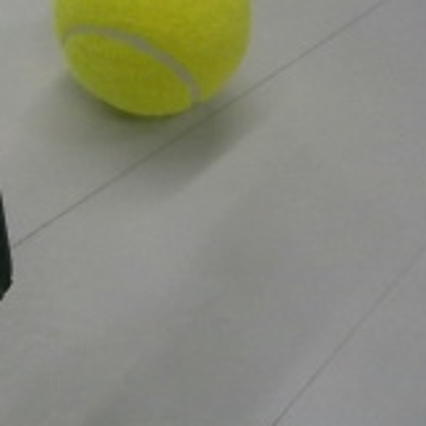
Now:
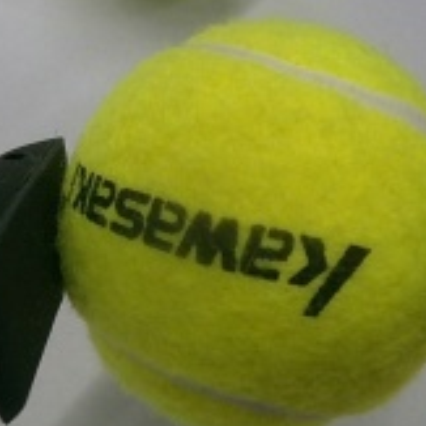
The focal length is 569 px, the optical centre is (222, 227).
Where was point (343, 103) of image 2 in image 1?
out of view
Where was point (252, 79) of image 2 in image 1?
out of view
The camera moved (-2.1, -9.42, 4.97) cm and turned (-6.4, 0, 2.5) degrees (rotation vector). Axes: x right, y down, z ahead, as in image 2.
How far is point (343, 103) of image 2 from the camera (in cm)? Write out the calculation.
In image 1: out of view, so can't triangulate
Depth by eye: about 8.3 cm
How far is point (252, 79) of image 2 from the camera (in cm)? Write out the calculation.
In image 1: out of view, so can't triangulate
Depth by eye: about 8.4 cm
